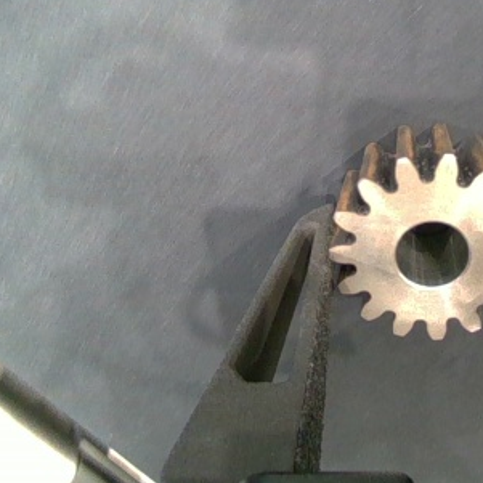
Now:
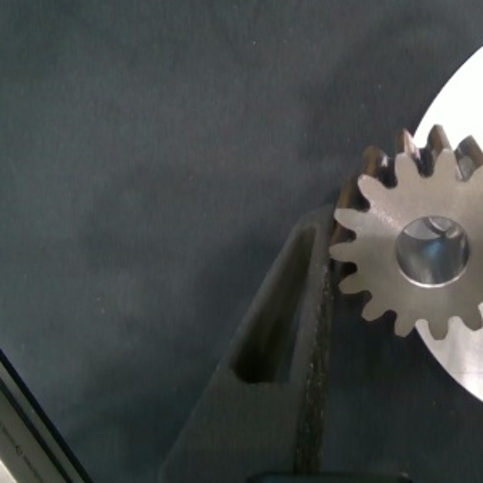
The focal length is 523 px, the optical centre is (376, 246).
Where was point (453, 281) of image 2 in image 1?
moved
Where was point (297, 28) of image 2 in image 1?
out of view
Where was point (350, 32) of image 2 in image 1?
out of view
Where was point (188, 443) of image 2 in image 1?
on the gripper
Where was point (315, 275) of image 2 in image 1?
on the gripper
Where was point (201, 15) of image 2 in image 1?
out of view
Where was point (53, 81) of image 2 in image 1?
out of view
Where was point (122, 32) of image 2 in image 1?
out of view
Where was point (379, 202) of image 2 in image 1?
moved
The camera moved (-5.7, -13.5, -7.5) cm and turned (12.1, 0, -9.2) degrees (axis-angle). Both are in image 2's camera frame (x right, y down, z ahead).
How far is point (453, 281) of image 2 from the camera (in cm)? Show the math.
In image 1: it moved, so can't triangulate
Depth ≈ 10.7 cm
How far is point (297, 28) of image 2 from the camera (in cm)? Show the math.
In image 1: out of view, so can't triangulate
Depth ≈ 15.3 cm
